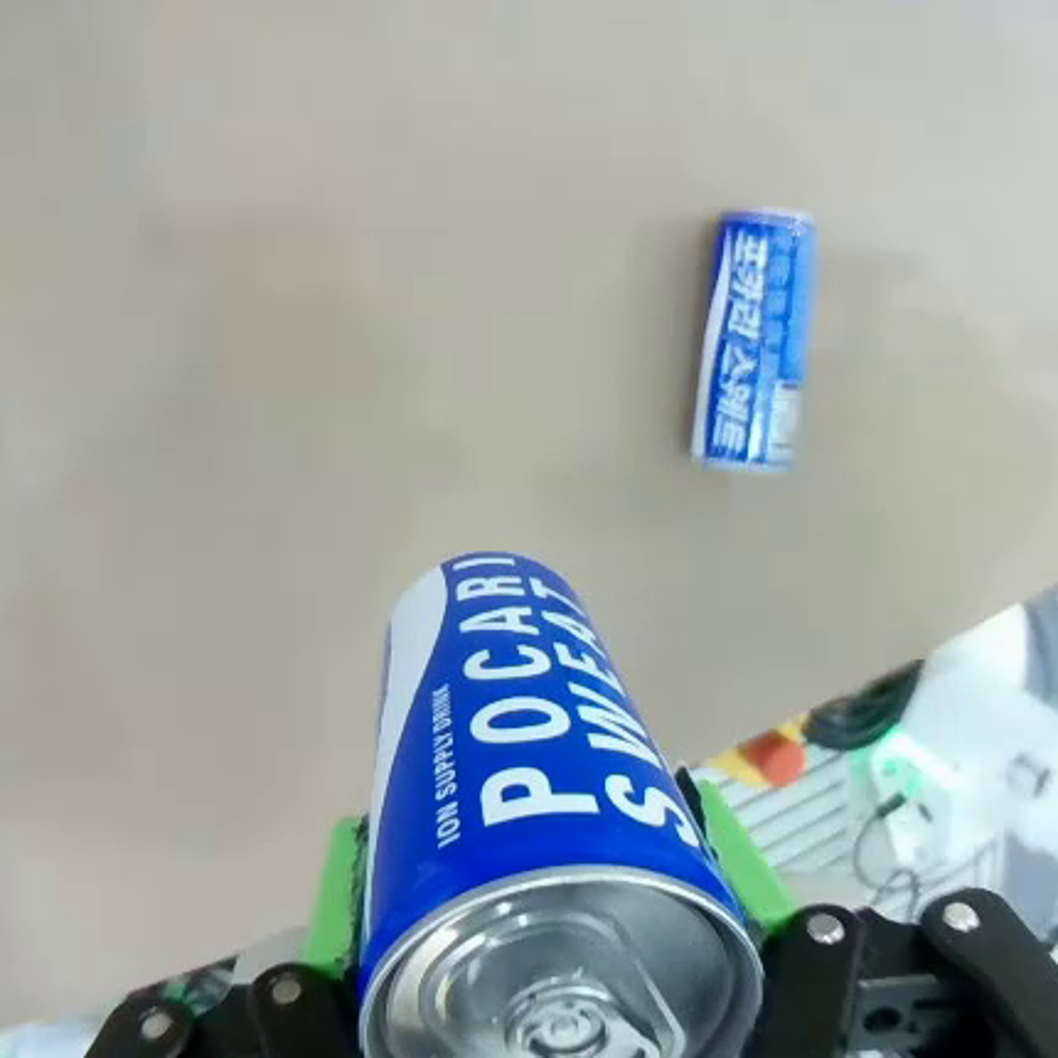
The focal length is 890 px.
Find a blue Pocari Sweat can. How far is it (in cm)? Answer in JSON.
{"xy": [559, 965], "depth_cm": 10.4}
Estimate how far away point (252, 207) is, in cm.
36.5
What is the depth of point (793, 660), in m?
0.537
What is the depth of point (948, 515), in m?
0.548
